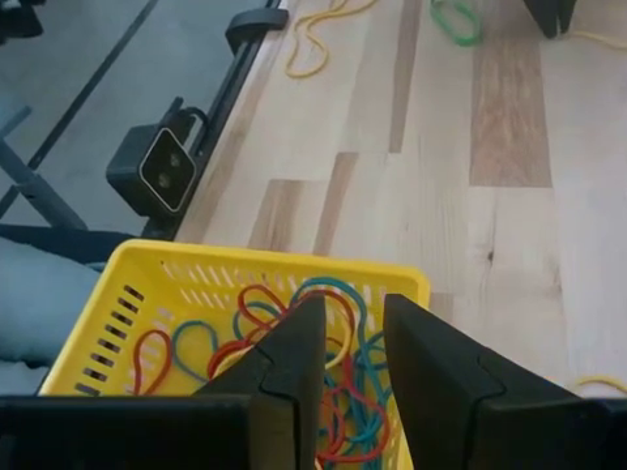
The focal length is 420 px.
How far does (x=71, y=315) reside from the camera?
549 mm

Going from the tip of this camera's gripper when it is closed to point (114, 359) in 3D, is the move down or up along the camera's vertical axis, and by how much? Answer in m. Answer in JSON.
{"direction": "down", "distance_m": 0.041}

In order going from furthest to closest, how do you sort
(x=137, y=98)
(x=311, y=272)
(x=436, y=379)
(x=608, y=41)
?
(x=137, y=98) > (x=608, y=41) > (x=311, y=272) > (x=436, y=379)

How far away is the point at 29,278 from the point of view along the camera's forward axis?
1.869ft

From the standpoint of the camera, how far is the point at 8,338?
0.546 meters

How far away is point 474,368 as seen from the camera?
0.067 meters

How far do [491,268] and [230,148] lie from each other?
7.94 inches

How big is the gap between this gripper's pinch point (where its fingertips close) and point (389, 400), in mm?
97

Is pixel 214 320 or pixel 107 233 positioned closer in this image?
pixel 214 320

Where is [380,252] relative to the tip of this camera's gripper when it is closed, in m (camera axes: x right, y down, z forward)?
(0.028, -0.009, 0.135)

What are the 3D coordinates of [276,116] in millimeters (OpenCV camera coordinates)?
(-29, -92, 330)

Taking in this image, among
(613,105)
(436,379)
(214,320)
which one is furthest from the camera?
(613,105)

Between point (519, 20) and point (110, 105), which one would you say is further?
point (110, 105)

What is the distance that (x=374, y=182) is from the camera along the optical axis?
0.273 meters

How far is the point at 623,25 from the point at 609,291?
222mm

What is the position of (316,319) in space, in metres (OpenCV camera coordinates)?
(0.001, 0.018, 0.089)

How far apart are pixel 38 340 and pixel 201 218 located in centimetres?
40.7

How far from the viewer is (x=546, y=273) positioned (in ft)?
0.711

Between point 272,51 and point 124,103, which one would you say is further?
point 124,103

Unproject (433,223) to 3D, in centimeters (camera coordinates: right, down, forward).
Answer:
(7.0, -0.6, 24.7)

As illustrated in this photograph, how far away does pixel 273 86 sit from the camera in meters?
0.352

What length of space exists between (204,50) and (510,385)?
2.146m

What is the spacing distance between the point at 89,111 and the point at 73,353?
6.558ft

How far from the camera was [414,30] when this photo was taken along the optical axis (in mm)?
355

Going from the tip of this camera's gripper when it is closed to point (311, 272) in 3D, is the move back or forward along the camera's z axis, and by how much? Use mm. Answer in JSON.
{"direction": "forward", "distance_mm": 77}

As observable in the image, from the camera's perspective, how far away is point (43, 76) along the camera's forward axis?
84.49 inches

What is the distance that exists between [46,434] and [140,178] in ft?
0.770
